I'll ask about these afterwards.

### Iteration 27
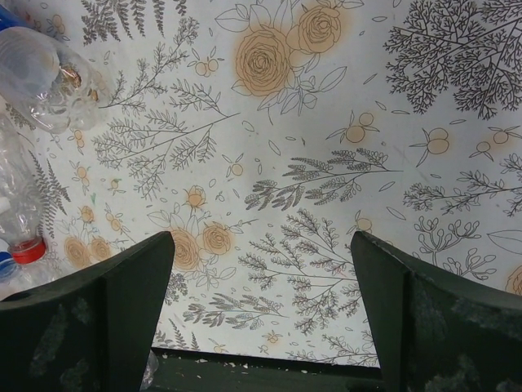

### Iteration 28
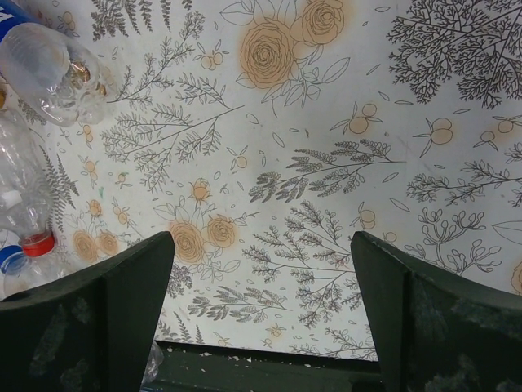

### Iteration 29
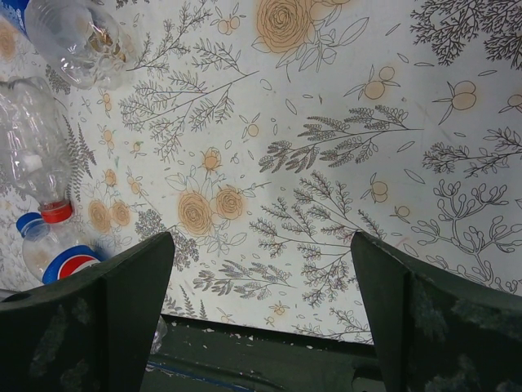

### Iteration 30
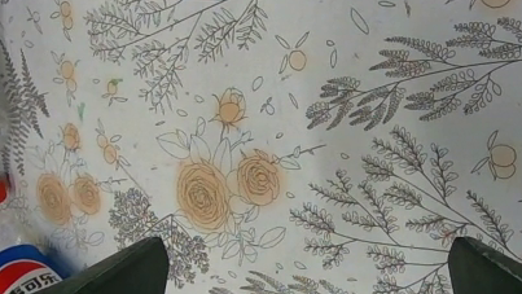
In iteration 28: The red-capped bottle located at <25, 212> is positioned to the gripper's left.
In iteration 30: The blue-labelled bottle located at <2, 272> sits 28.7 cm from the gripper's fingertips.
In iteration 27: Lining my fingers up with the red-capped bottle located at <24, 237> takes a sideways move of 26.1 cm to the left.
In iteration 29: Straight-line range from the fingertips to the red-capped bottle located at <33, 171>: 30.2 cm.
